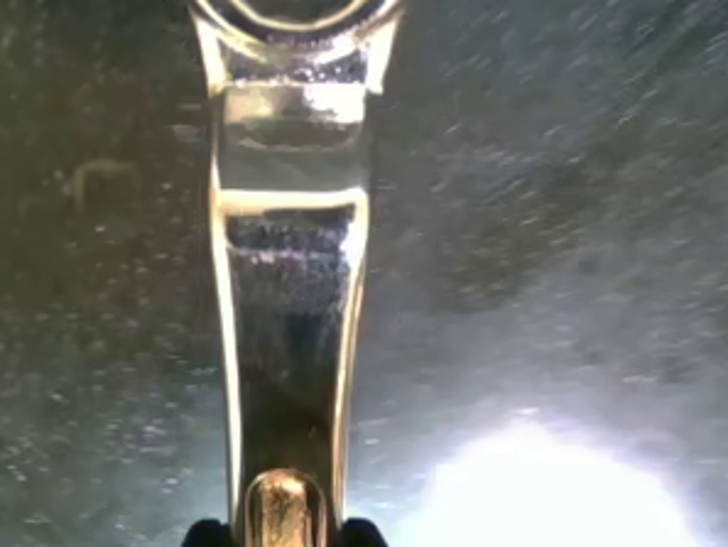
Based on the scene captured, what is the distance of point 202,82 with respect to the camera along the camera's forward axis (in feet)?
0.78

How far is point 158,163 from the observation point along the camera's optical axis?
235 mm

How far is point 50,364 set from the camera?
231 mm

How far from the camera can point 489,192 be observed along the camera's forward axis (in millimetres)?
246

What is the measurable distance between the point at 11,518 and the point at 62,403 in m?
0.04

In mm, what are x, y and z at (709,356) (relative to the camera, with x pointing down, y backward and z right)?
(25, -253, 103)

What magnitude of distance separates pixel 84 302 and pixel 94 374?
2.2 cm

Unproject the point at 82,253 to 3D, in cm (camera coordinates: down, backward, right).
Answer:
(-0.6, -23.3, -8.6)

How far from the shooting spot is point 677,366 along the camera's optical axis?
0.25m

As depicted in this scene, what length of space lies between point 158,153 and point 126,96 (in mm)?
20

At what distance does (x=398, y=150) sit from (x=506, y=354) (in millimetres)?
69

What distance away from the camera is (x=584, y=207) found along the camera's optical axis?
24.9 cm

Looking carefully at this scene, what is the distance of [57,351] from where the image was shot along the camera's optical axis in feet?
0.76

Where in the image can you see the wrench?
(292, 256)

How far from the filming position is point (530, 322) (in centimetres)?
24.7
